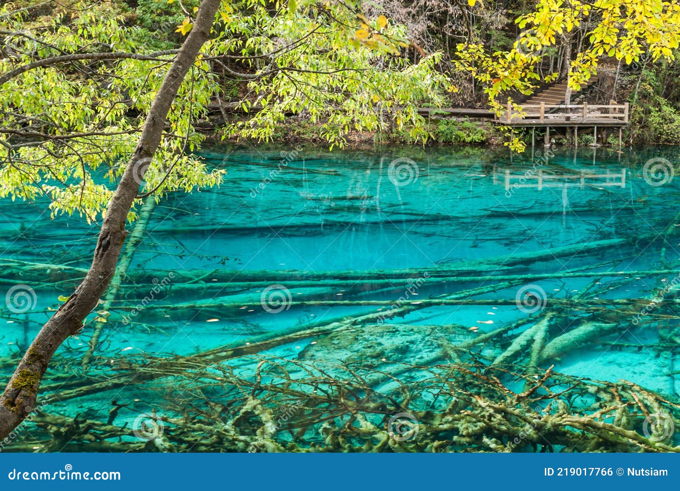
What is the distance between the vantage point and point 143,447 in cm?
546

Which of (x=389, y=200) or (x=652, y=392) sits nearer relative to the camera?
(x=652, y=392)

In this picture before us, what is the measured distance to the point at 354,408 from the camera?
609 cm

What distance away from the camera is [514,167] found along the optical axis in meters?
20.5

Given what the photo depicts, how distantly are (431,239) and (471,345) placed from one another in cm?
511

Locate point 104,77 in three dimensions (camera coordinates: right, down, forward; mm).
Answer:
(-2280, -1627, 6137)

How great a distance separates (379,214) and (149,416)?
9514mm

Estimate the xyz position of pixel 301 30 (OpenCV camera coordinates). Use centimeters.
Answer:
(-38, -215, 633)

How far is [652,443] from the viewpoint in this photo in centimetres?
559

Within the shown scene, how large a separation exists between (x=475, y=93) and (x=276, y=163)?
11.7m

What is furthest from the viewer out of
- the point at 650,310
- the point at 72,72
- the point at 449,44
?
the point at 449,44

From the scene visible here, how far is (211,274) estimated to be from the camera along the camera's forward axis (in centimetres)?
1023

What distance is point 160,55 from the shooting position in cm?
397

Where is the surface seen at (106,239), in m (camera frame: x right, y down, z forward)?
(-1.02, -0.03, 2.77)

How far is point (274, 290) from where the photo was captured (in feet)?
31.6

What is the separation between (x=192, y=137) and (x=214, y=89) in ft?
2.04

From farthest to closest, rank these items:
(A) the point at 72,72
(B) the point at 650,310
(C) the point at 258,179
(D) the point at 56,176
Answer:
(A) the point at 72,72
(C) the point at 258,179
(B) the point at 650,310
(D) the point at 56,176

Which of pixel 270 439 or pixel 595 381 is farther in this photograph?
pixel 595 381

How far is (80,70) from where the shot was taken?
4559mm

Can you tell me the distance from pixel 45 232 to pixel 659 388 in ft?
36.6

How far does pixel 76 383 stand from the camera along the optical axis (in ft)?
21.7

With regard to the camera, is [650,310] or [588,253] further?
[588,253]

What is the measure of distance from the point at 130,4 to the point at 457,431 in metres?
23.5
